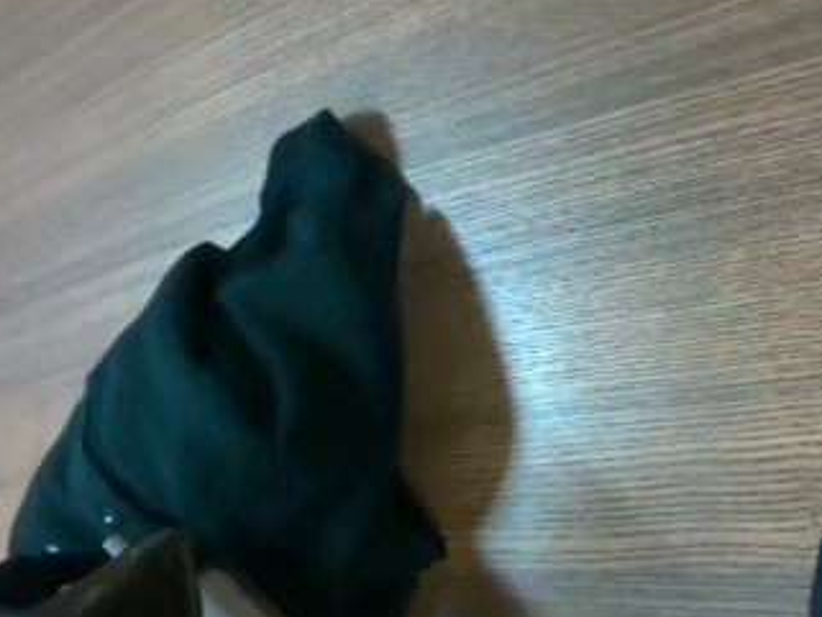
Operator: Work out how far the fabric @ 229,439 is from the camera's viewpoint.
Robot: 259 mm or so.
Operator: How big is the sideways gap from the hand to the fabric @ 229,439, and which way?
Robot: About 93 mm left.
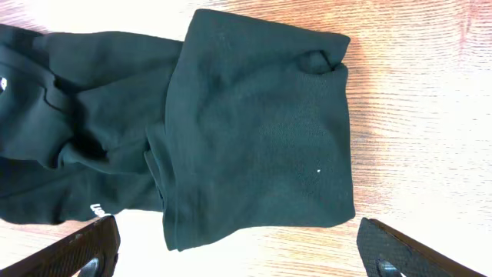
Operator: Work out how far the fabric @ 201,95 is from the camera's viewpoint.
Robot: 193 mm or so.
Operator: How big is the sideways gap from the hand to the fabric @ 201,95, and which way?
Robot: About 33 mm left.
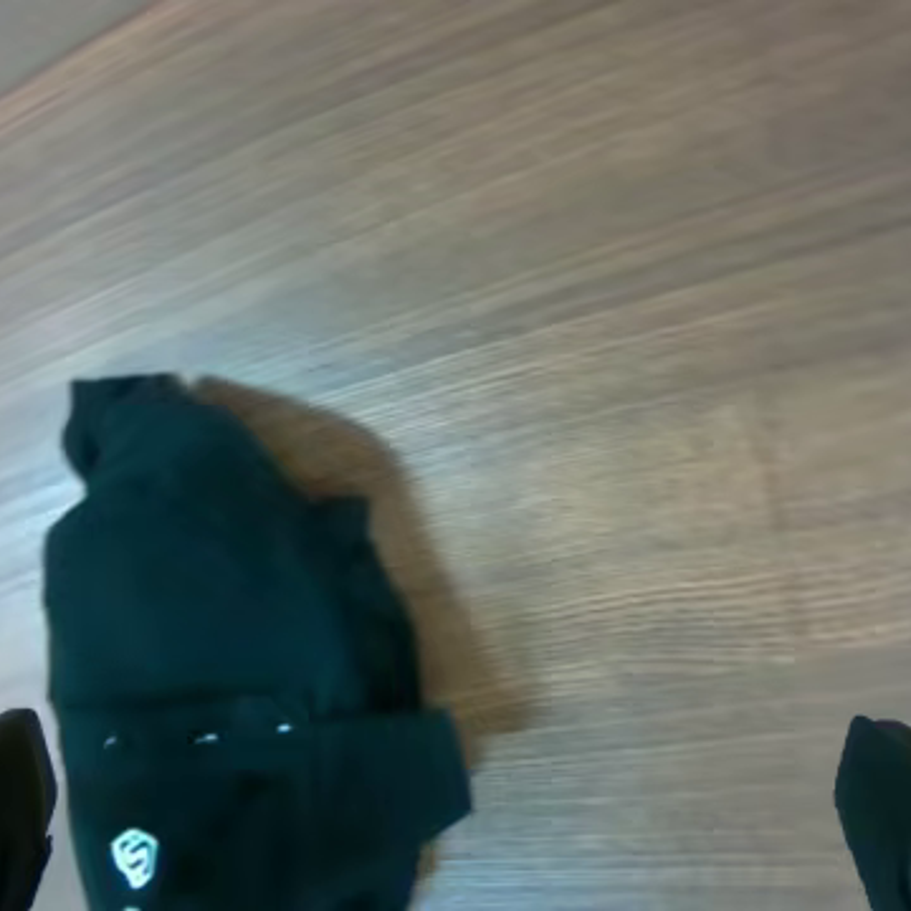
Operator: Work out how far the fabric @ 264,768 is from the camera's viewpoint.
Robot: 312 mm or so.
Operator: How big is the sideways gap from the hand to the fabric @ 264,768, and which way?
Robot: About 77 mm left.
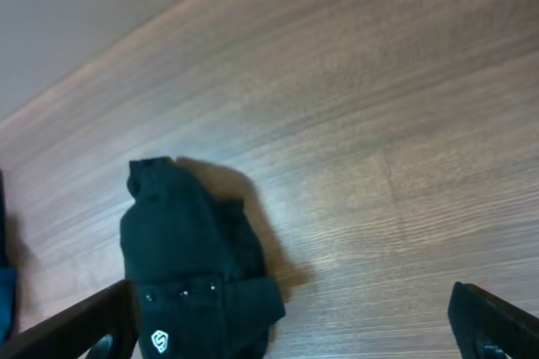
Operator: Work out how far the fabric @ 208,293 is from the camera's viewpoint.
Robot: 324 mm or so.
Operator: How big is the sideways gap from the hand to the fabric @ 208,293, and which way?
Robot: About 95 mm left.
